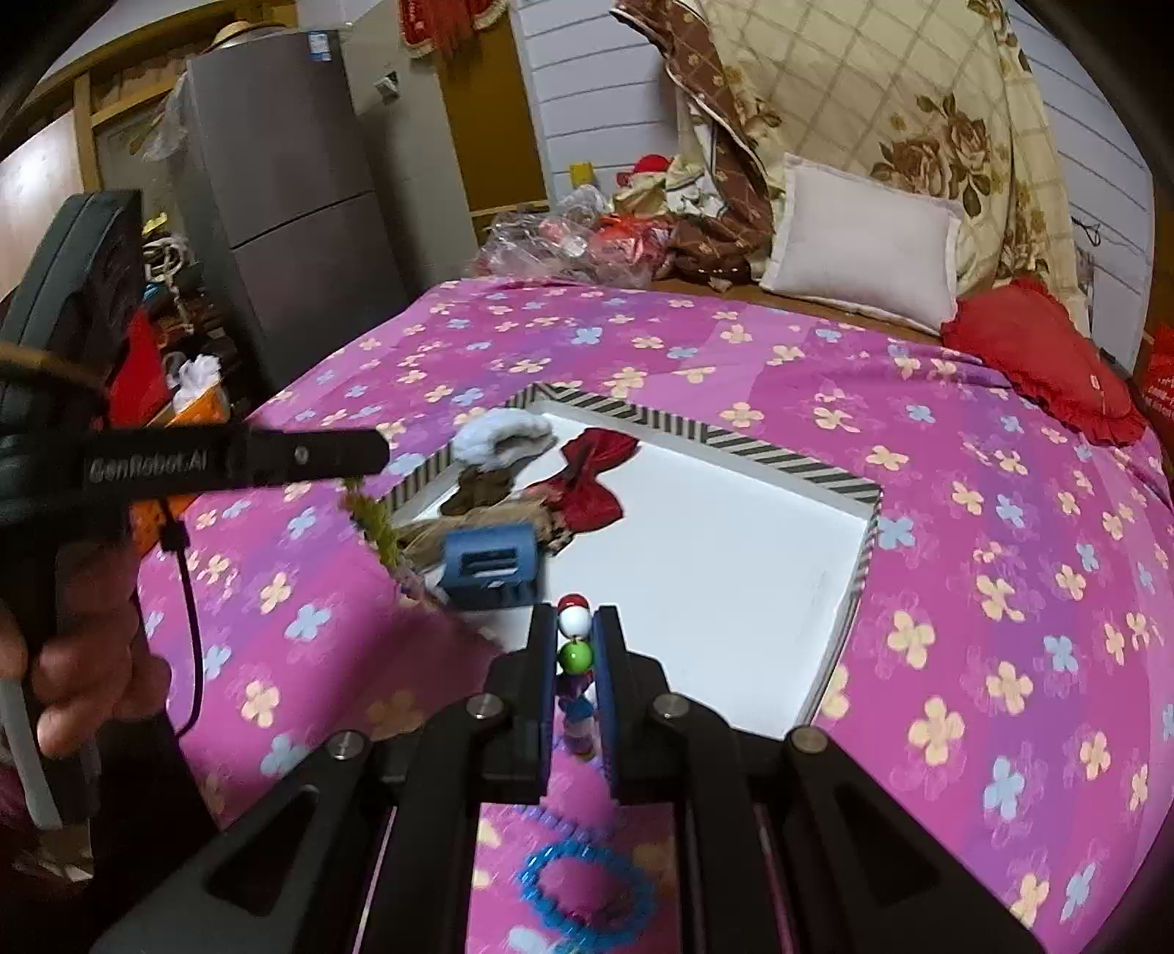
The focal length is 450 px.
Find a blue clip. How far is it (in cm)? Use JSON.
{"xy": [493, 566], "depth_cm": 29.5}
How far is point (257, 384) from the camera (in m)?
1.176
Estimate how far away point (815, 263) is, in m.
0.671
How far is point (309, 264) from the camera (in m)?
1.060
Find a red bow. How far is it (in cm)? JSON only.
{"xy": [588, 481], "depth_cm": 34.4}
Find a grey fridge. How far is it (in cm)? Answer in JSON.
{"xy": [295, 214], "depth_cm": 94.0}
